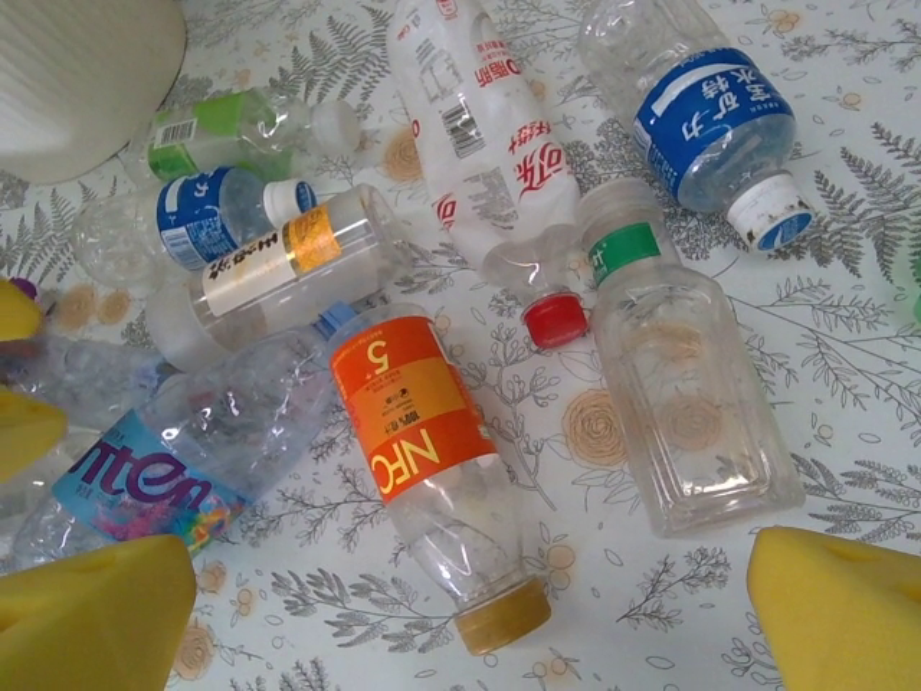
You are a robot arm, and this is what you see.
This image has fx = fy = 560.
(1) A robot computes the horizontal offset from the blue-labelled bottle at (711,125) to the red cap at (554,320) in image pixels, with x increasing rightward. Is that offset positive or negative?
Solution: negative
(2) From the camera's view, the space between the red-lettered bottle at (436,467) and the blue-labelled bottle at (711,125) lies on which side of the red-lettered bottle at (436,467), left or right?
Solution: right
